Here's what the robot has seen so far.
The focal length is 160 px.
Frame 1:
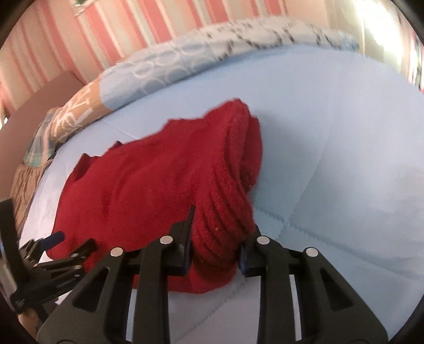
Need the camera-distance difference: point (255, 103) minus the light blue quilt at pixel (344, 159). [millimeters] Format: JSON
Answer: {"result_mm": 129}
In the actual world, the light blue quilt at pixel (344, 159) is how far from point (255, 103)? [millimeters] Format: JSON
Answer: {"result_mm": 198}
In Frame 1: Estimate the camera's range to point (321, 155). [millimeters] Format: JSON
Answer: {"result_mm": 185}
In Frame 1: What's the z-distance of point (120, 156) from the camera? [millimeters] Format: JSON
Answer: {"result_mm": 245}
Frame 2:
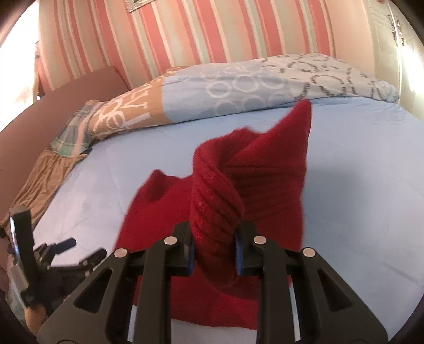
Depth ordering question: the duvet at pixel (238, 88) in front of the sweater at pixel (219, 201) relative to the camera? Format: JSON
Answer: {"result": false}
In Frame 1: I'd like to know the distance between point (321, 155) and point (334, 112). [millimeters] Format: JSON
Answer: {"result_mm": 119}
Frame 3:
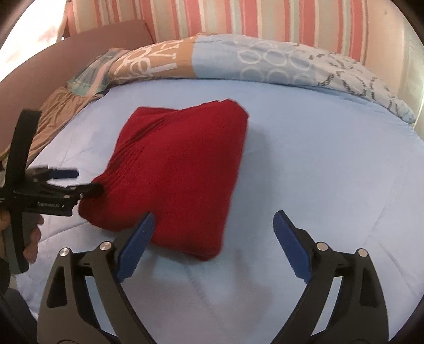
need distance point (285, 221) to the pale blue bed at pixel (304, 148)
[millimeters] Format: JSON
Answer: {"result_mm": 241}
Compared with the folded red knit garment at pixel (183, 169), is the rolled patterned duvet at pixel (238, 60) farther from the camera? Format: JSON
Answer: {"result": true}
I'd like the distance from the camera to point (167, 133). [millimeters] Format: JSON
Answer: {"result_mm": 213}
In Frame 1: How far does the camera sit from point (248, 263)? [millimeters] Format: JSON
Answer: {"result_mm": 64}
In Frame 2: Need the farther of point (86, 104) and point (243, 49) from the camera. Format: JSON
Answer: {"result": "point (243, 49)"}
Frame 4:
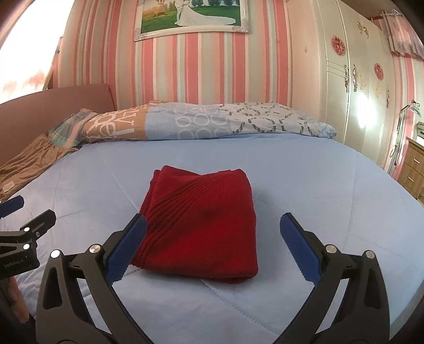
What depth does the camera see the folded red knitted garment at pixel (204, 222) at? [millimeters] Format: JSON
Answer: {"result_mm": 250}
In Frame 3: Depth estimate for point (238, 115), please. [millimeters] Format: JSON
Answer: {"result_mm": 251}
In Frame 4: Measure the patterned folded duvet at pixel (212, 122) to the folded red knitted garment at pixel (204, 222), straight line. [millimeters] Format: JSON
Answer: {"result_mm": 719}
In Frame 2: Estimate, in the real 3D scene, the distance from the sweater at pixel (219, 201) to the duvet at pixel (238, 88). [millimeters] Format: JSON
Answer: {"result_mm": 552}
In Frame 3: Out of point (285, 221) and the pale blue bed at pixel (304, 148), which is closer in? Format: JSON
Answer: {"result": "point (285, 221)"}
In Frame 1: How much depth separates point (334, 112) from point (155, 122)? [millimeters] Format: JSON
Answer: {"result_mm": 147}
